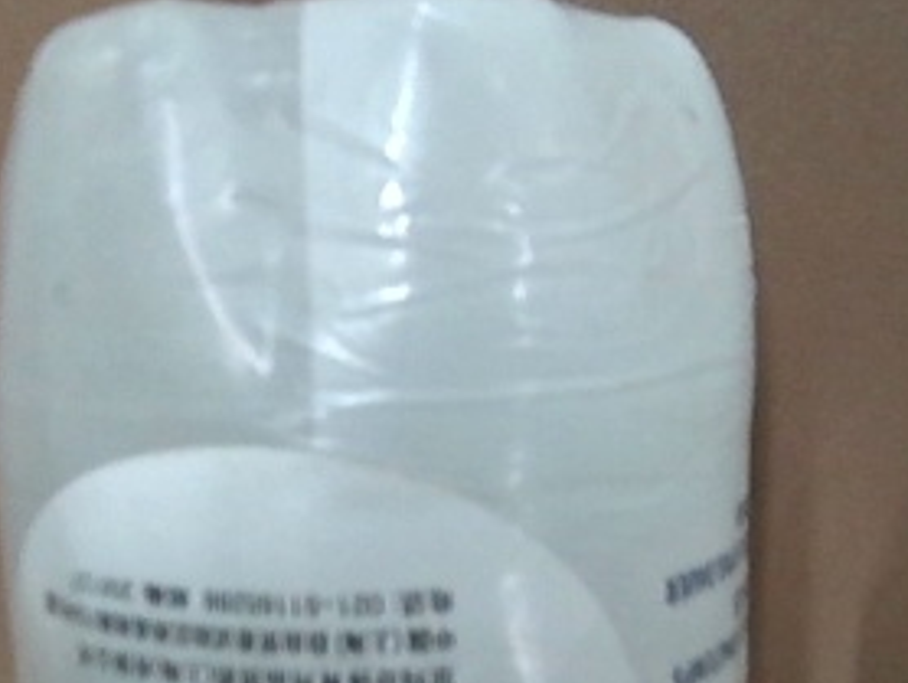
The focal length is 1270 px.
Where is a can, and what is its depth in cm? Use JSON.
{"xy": [377, 586], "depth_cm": 10.0}
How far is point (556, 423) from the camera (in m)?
0.105
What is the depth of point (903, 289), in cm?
16.1
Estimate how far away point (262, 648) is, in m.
0.100
